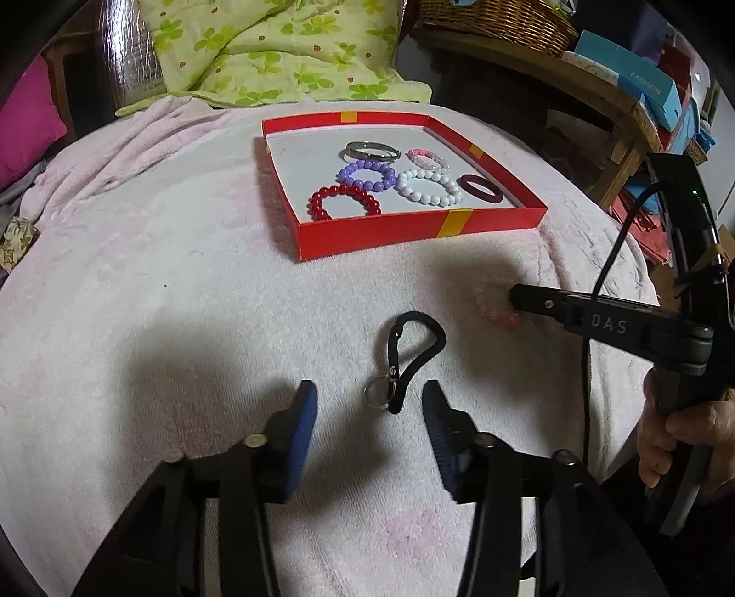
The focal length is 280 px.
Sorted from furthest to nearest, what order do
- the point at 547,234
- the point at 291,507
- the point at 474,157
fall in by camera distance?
the point at 474,157 > the point at 547,234 > the point at 291,507

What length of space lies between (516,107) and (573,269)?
0.858m

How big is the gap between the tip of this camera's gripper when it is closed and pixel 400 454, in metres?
0.042

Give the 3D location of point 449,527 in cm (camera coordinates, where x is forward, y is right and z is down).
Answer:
(11.4, 4.4, 11.3)

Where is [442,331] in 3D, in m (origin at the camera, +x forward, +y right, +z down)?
(0.170, 0.046, 0.010)

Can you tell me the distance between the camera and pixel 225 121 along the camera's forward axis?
0.390m

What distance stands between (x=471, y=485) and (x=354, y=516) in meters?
0.078

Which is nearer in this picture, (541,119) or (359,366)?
(359,366)

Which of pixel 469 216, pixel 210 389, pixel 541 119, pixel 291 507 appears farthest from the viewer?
pixel 541 119

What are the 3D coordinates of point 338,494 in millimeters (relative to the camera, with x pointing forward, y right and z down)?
(120, -14, 89)

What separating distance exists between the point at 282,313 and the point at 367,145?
24.7cm

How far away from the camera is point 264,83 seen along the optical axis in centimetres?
48.1

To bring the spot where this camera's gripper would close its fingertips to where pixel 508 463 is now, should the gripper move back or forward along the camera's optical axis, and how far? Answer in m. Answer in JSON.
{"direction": "back", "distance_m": 0.064}

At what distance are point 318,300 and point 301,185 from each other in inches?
5.22

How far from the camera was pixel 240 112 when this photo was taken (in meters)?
0.414

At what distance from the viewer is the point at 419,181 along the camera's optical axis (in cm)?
26.8

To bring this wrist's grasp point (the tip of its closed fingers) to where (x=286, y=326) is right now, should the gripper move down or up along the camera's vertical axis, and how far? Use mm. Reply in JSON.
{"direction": "up", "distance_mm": 28}

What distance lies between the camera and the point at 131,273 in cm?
17.5

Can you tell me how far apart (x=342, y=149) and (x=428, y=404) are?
12.00 inches

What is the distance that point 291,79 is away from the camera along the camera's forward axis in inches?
19.91

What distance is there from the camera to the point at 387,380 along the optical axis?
15.4cm

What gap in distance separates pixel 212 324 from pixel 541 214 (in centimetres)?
32.4

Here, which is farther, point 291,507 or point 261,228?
point 261,228

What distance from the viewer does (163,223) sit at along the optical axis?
21.0 centimetres

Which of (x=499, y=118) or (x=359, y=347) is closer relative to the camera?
(x=359, y=347)

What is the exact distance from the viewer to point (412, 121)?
1.217 ft

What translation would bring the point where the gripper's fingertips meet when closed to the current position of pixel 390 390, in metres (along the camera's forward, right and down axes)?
(0.019, 0.013, 0.006)
